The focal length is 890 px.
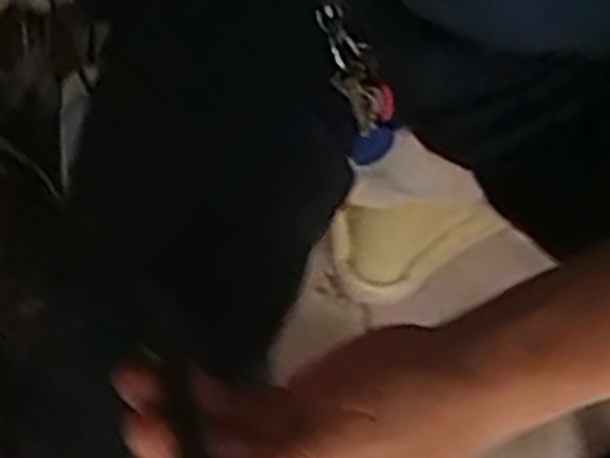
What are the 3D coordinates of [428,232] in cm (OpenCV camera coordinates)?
(11.5, 0.4, 84.3)

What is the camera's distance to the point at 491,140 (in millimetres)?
566

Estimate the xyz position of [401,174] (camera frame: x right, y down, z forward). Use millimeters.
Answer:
(71, -40, 670)

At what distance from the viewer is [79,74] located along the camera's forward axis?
3.111ft

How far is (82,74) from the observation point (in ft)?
3.10

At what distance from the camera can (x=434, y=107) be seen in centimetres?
56.3

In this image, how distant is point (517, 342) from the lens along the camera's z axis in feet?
1.19

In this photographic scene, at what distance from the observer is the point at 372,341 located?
1.253ft

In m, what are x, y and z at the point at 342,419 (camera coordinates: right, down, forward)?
(0.014, 0.071, 0.331)

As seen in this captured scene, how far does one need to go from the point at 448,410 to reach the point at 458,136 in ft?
0.86

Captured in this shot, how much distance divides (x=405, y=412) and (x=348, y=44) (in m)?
0.26

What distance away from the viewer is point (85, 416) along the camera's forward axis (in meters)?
0.48

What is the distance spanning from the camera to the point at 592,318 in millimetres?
370

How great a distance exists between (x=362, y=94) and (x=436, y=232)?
0.33m

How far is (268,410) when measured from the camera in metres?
0.36

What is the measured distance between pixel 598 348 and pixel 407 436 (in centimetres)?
9.2
